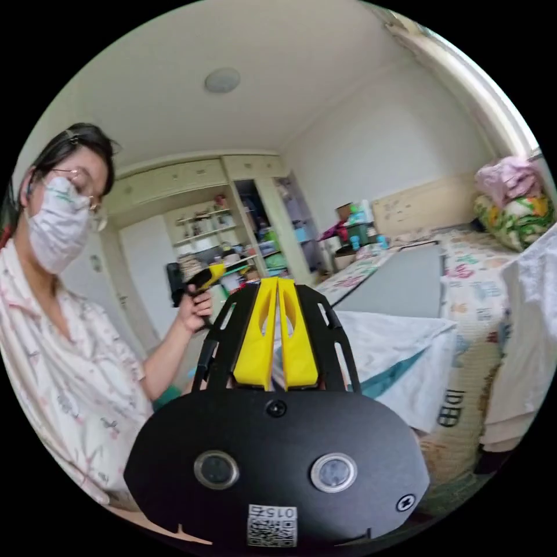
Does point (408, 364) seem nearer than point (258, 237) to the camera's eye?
Yes

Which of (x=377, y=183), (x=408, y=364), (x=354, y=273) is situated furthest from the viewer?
(x=377, y=183)

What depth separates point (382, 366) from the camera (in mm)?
463

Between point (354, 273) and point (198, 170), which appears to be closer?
point (354, 273)

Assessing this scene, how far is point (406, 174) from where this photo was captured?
80.80 inches

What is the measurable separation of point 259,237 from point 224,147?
8.693ft

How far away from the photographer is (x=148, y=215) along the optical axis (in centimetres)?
320.0

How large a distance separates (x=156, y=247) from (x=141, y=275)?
0.81m

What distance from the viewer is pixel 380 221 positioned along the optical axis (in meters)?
2.89

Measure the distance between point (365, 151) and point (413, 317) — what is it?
361.1 centimetres

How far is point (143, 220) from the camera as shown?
321.5 centimetres

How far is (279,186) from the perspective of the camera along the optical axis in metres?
4.32

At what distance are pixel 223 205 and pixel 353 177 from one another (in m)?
3.38

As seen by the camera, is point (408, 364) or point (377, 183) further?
point (377, 183)

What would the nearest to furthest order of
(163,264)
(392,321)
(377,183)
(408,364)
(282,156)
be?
(408,364) → (392,321) → (377,183) → (163,264) → (282,156)

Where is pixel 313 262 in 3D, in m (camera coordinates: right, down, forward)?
(1.176, -0.619, 4.993)

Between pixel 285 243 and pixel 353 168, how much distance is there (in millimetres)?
2517

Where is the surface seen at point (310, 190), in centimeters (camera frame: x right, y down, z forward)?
(94.7, -253.8, 406.7)

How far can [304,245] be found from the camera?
15.961 ft

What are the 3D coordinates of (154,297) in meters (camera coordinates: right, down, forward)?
(-3.002, 0.368, 3.355)

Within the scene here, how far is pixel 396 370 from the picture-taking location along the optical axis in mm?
410

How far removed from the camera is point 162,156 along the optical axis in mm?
2590

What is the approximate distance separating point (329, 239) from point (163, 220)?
422.0 centimetres
